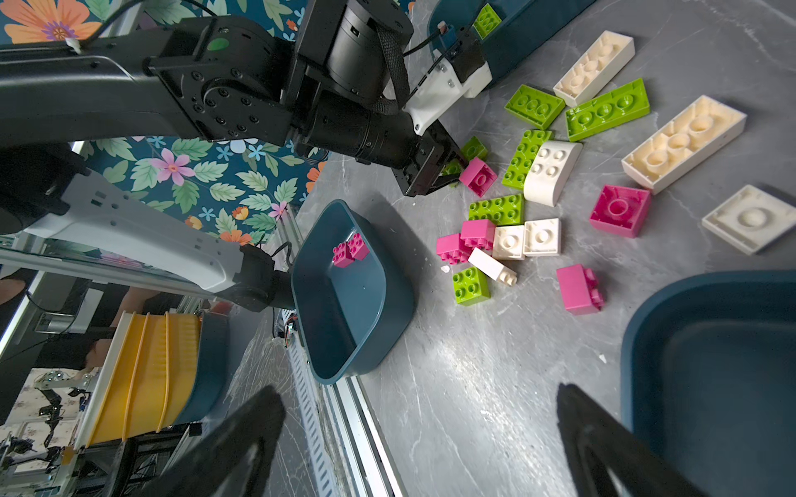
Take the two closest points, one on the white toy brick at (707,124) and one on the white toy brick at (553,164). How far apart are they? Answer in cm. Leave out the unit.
4.3
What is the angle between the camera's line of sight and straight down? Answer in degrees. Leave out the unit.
49
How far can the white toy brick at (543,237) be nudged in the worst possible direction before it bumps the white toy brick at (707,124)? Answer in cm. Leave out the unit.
6.0
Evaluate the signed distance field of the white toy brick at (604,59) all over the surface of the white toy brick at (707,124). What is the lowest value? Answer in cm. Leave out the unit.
7.5
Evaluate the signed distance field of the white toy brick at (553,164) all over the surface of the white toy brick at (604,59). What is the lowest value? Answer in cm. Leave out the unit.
3.5
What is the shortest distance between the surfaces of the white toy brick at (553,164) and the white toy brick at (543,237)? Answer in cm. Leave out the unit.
1.7
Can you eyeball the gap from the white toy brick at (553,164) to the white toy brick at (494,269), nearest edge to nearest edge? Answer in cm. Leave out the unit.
6.8
